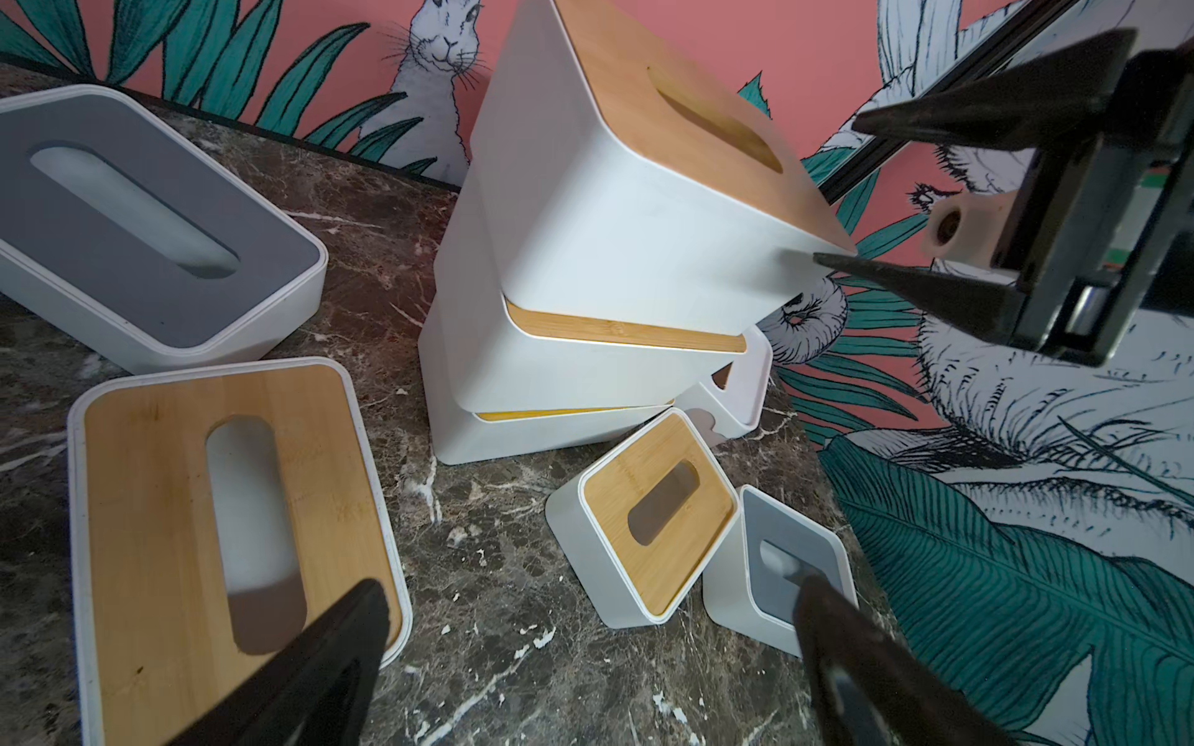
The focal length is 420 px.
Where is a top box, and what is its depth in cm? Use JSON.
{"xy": [661, 216], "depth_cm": 17.8}
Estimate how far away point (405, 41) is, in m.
0.410
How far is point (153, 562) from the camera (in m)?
0.193
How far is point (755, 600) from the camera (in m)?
0.388
